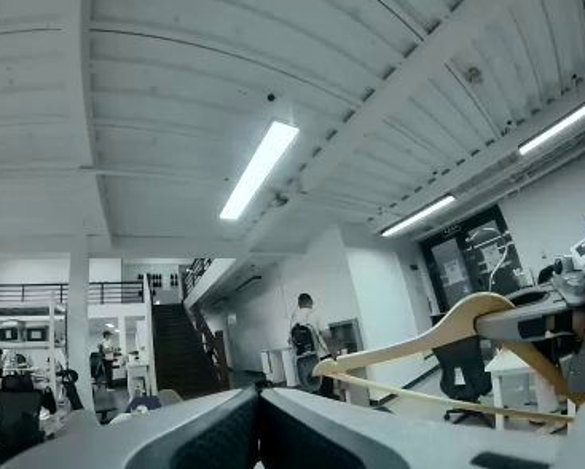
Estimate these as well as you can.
The camera sees the spot at pixel <464, 332> at a depth of 0.24 meters.
The z-distance from the camera to the spot at pixel <166, 396> is 2.12 meters.
Of the spot at pixel <376, 181> and the spot at pixel <365, 110>, the camera is closer to the spot at pixel <365, 110>.
Compared with the spot at pixel <405, 327>, the spot at pixel <241, 346> is farther from the lens by 1.96 meters.
